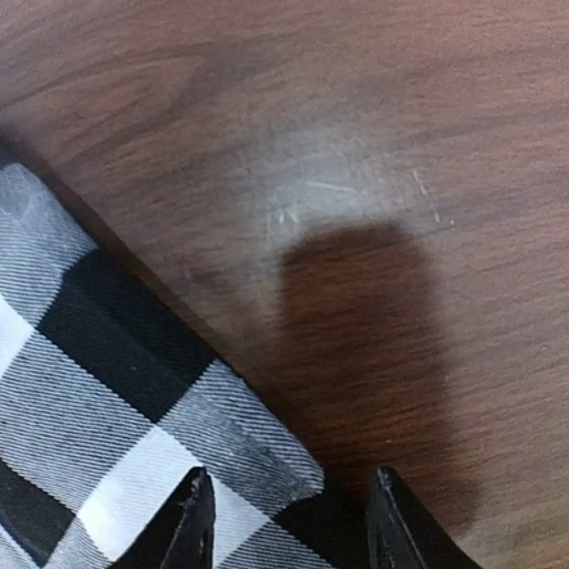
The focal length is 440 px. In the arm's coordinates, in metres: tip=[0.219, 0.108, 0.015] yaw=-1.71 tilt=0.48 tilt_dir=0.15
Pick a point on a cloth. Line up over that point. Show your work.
Cloth: at (44, 401)
Going straight down, the gripper lands at: (290, 491)
Gap right in the picture ≈ -0.064 m
Gap up in the picture ≈ 0.018 m
Picture right, in the arm's axes = (cos(yaw), sin(yaw)) = (cos(-1.71), sin(-1.71)) = (-0.139, -0.990)
Picture up, in the arm's axes = (-sin(yaw), cos(yaw)) = (0.990, -0.139)
Move = gap right × picture right + gap up × picture up = -0.064 × (-0.139, -0.990) + 0.018 × (0.990, -0.139) = (0.027, 0.061) m
Goal = tip + move = (0.219, 0.108) + (0.027, 0.061) = (0.246, 0.169) m
Distance to move = √(0.027² + 0.061²) = 0.067 m
Lined up before moving (within 0.02 m)? 0.067 ≥ 0.02, so no
